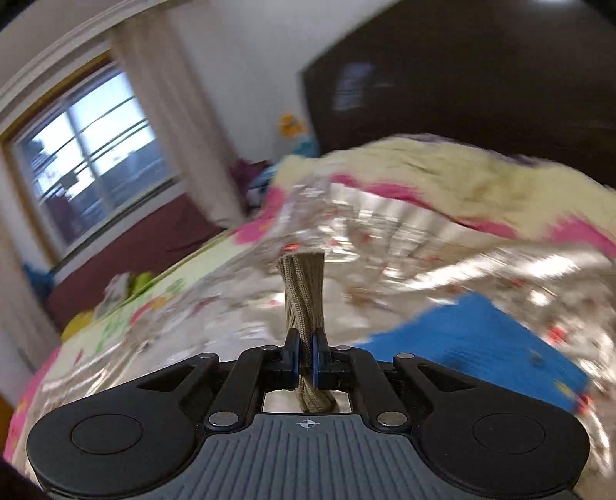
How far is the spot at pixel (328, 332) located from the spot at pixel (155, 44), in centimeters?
246.7 cm

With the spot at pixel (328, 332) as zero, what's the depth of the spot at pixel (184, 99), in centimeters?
125.9 cm

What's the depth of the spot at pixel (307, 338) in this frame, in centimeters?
11.5 cm

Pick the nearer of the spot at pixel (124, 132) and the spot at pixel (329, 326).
The spot at pixel (329, 326)

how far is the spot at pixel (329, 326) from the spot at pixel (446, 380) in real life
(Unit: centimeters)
41.2 cm

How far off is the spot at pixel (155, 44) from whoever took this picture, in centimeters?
150.6 cm

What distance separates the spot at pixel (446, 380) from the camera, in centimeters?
7.1 cm

